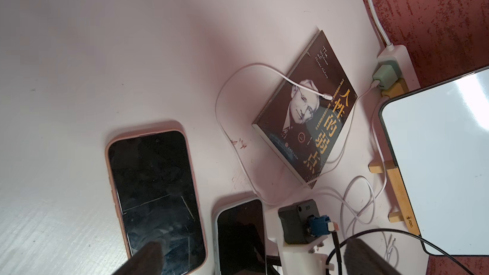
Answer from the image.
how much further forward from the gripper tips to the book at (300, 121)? 22.3 centimetres
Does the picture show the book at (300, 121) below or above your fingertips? above
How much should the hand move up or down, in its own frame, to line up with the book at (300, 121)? 3.1 centimetres down
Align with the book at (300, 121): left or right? right
